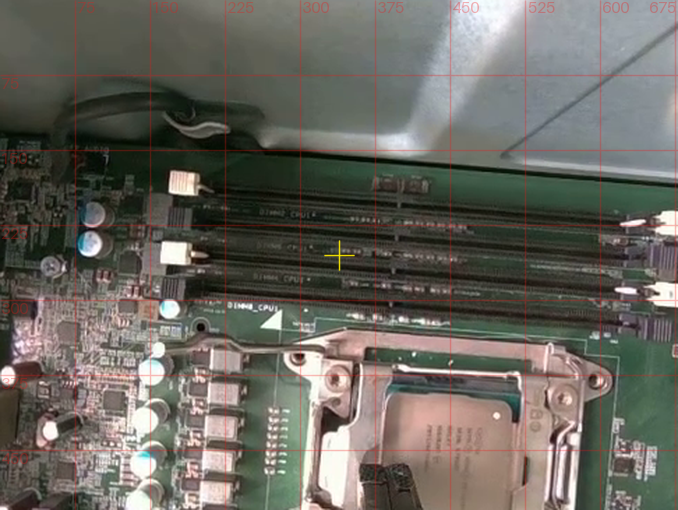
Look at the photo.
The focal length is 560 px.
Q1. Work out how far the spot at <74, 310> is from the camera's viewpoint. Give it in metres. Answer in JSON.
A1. {"value_m": 0.178}

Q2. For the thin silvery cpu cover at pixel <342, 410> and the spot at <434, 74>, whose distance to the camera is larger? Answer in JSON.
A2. {"value": "thin silvery cpu cover at pixel <342, 410>"}

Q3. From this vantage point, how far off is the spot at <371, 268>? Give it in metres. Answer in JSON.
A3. {"value_m": 0.174}

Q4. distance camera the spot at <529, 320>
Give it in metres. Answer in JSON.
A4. {"value_m": 0.171}

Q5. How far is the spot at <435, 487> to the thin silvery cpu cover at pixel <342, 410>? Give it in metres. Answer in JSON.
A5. {"value_m": 0.036}

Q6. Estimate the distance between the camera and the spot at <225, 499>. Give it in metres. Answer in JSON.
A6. {"value_m": 0.169}

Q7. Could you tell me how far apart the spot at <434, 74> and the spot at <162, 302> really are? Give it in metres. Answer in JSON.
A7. {"value_m": 0.106}

